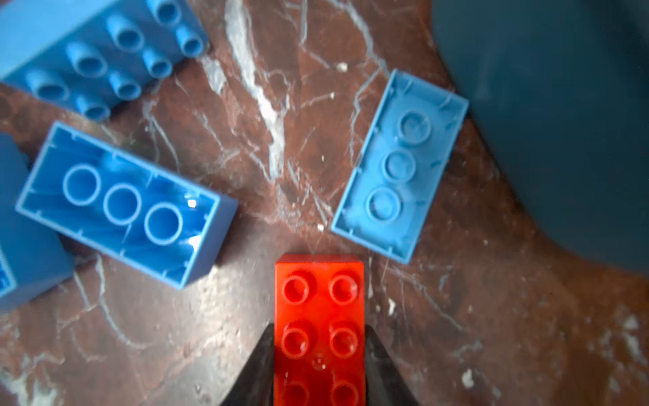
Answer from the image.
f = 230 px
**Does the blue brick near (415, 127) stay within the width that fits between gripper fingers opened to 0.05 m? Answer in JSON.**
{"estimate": true}

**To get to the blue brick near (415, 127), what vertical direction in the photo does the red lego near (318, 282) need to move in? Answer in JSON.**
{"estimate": "up"}

